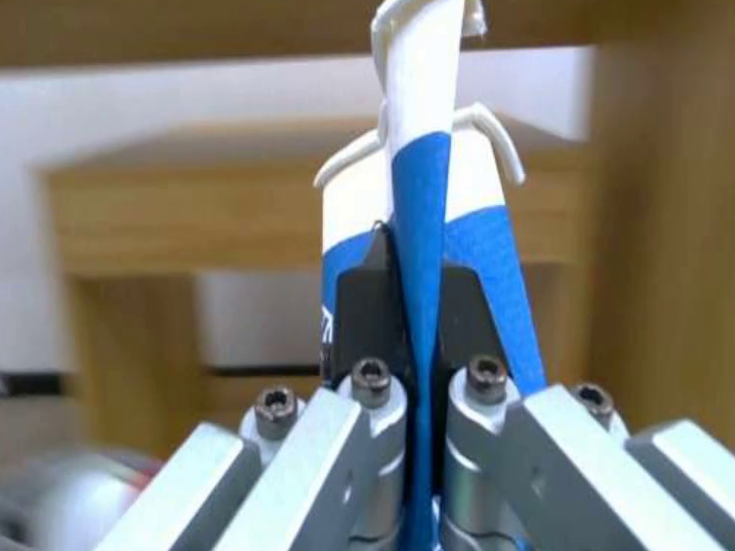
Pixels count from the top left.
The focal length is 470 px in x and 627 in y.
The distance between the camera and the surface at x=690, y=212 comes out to 39.6 cm.
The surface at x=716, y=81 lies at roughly 36.2 cm from the camera.
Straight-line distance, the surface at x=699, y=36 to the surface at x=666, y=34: 4.6 cm.
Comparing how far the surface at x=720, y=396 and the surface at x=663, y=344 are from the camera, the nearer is the surface at x=720, y=396.
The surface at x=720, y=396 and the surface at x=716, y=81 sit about 18.3 cm from each other.
